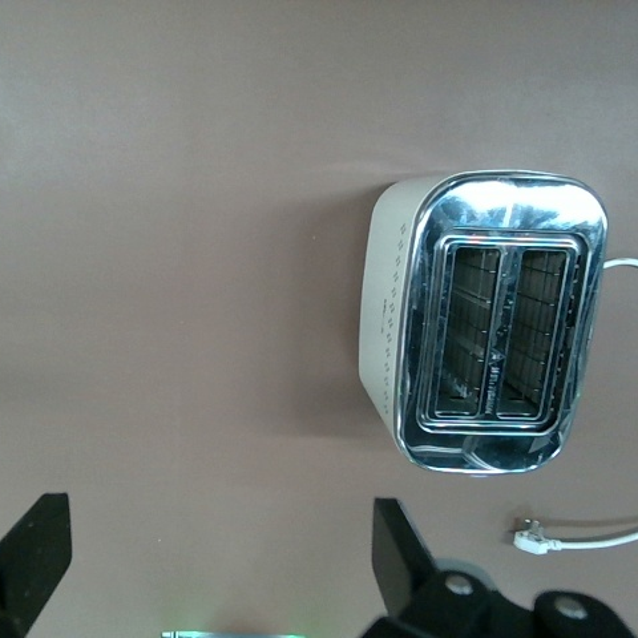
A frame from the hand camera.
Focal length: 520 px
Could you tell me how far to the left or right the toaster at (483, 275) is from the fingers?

right 190 mm

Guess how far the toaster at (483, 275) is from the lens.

407 mm

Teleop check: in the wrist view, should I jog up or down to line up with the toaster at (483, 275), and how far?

up 67 mm

